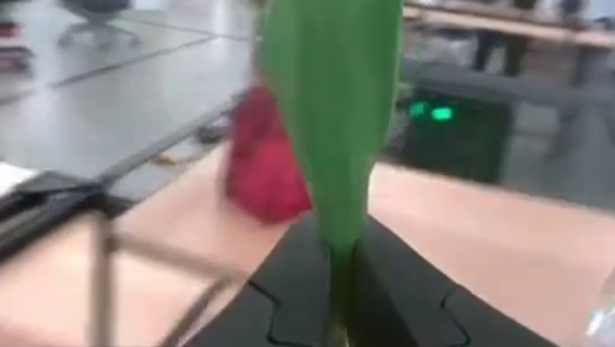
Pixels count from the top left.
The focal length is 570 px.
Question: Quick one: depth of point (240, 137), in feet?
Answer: 1.2

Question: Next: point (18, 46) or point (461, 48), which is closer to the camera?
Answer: point (461, 48)

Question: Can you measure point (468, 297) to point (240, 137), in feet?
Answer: 1.0

